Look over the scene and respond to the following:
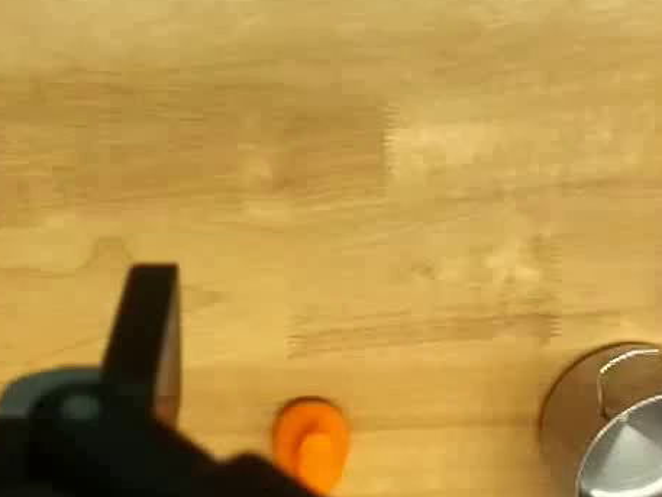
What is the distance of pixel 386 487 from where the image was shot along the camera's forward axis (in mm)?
556

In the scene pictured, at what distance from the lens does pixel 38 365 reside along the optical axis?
525mm

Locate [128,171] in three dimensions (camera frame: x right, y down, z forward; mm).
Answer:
(-97, -37, 501)

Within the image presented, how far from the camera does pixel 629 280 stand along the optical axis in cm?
53.6

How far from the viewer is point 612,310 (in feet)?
1.770

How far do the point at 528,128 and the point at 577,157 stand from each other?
0.029 meters

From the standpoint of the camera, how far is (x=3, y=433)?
11.7cm

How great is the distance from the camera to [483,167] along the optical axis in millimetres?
516

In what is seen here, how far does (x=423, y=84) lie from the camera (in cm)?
50.2

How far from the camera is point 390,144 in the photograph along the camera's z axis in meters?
0.509

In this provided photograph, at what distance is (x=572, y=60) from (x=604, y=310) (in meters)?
0.126

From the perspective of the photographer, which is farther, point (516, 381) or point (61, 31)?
point (516, 381)

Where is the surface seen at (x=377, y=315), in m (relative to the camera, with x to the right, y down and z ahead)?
(0.022, 0.032, 0.529)

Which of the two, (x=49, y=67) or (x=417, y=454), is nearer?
(x=49, y=67)

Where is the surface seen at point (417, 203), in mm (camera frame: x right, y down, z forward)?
(41, -22, 518)

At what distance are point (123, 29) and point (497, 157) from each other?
0.188 m

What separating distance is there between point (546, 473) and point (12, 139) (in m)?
0.319

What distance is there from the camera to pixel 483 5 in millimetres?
494

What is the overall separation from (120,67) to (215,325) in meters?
0.134

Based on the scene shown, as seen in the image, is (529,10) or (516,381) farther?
(516,381)

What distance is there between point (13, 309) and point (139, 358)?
0.408 meters
